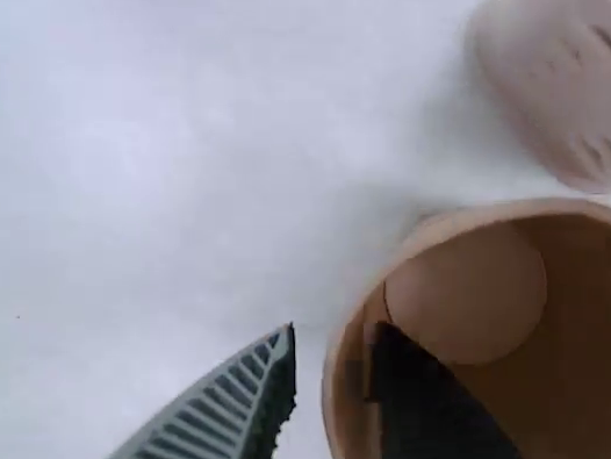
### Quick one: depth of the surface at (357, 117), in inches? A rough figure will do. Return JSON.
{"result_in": 7}

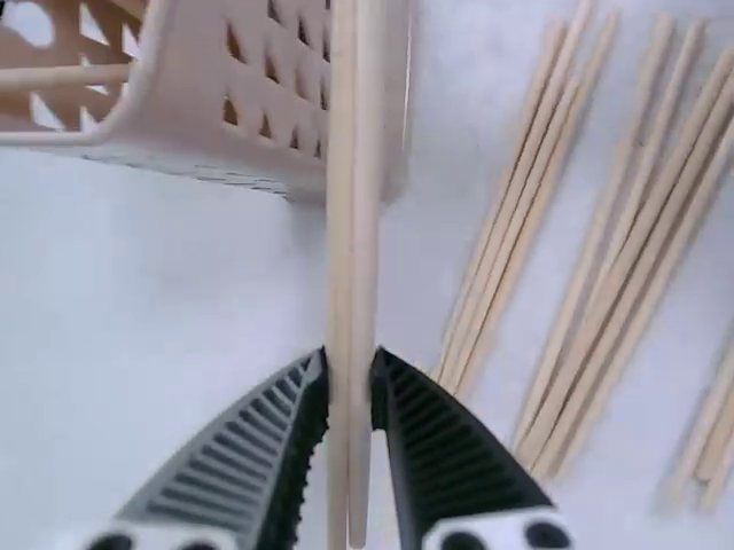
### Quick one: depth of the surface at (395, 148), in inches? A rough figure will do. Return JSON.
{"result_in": 9}

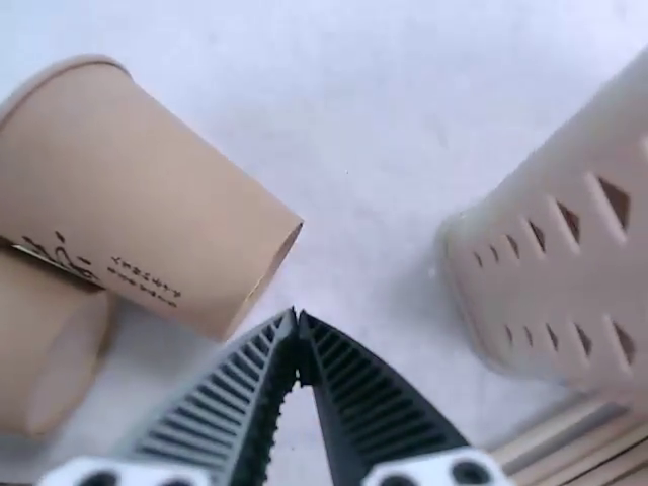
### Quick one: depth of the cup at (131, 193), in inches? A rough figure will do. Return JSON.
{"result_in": 5}

